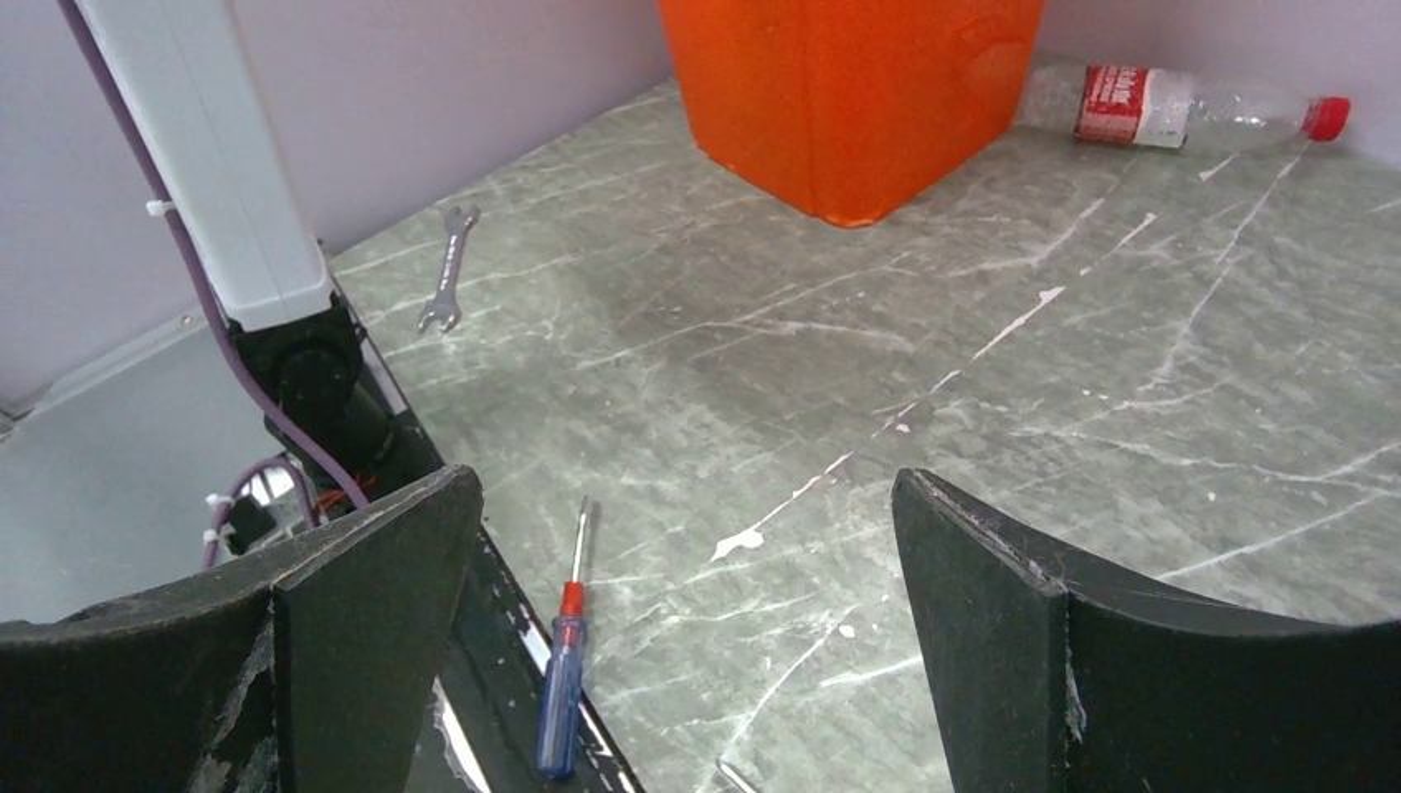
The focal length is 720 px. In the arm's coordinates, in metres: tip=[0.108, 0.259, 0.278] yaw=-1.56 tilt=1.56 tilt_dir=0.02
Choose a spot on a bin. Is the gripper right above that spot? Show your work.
Bin: at (848, 94)
Where the gripper would land: (798, 773)
Offset right in the picture ≈ 0.074 m
Offset up in the picture ≈ 0.403 m
Picture right, in the arm's axes = (cos(yaw), sin(yaw)) = (cos(-1.56), sin(-1.56)) = (0.011, -1.000)
Picture up, in the arm's axes = (-sin(yaw), cos(yaw)) = (1.000, 0.011)
Move = offset right · picture right + offset up · picture up = 0.074 · (0.011, -1.000) + 0.403 · (1.000, 0.011) = (0.404, -0.070) m
Target = tip + move = (0.108, 0.259) + (0.404, -0.070) = (0.512, 0.189) m
Distance to move = √(0.404² + (-0.070)²) = 0.410 m
Lined up (within 0.02 m)? 0.410 ≥ 0.02, so no
